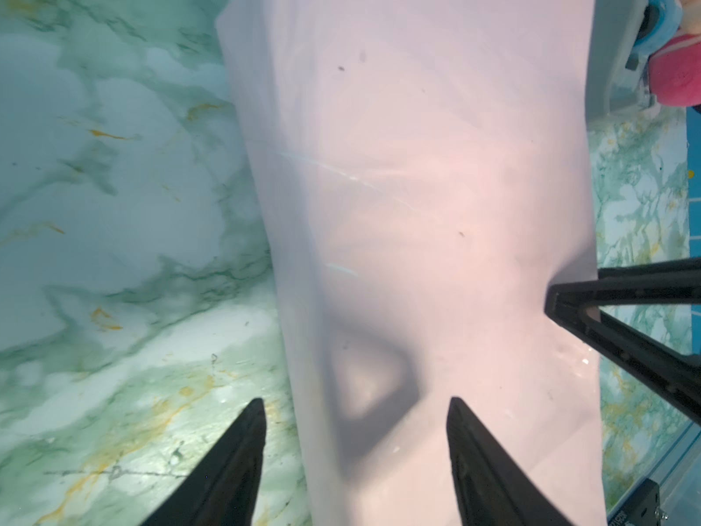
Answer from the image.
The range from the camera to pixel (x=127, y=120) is 123 mm.
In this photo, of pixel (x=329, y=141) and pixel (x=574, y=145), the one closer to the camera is pixel (x=329, y=141).
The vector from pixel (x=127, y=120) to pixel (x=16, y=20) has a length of 43 mm.
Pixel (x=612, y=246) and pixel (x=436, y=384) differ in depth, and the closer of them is pixel (x=436, y=384).
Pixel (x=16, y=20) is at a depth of 106 mm.
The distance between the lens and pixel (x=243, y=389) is 154 mm.
